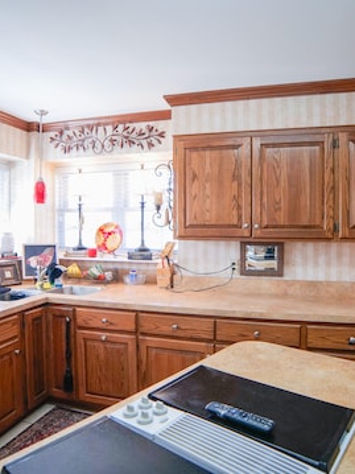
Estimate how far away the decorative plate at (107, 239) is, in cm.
343.0
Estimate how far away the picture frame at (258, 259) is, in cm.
289.8
